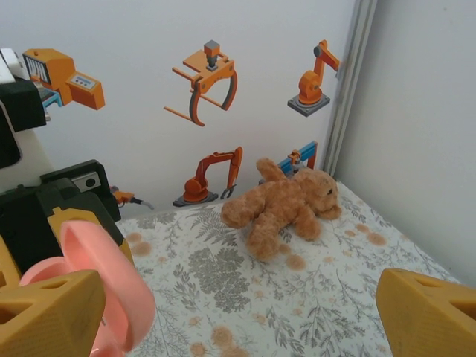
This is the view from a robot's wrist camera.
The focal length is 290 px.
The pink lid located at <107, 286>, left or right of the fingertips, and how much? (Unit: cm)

left 4.6

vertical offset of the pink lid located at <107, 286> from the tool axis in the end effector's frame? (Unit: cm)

down 0.6

